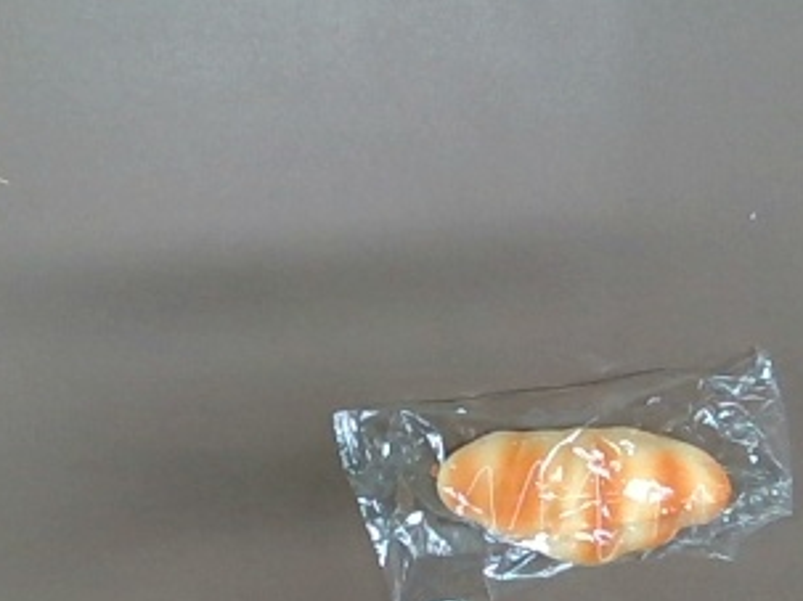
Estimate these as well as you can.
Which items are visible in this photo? A bread roll, or an imitation of one, is visible inside a clear plastic wrapper.
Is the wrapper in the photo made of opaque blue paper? No, the wrapper is made of clear, shiny plastic.
I need the width of the roll at pixel [576, 491]. No need to be exact. Say it as you would aloud. six centimetres
Whats the length of the roll at pixel [576, 491]
No need to be exact. Say it as you would aloud. thirteen centimetres
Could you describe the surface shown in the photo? The surface is plain, smooth-looking and greyish-brown, with a faint darker band across it.
